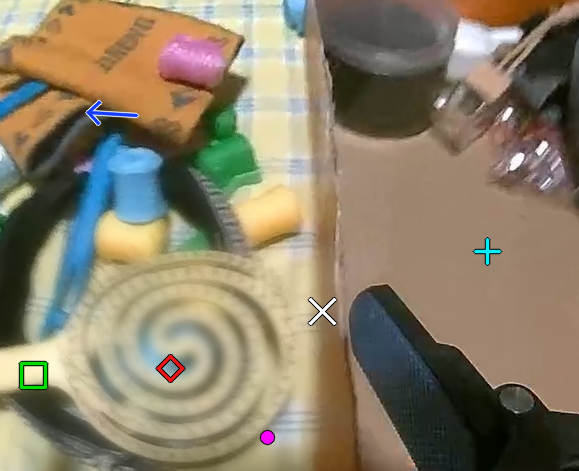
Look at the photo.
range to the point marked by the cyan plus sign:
26.8 cm
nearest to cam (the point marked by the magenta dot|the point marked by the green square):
the point marked by the green square
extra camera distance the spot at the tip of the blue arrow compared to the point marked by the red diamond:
4.9 cm
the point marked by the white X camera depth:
22.6 cm
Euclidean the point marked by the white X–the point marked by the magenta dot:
5.9 cm
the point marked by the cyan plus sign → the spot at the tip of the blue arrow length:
21.9 cm
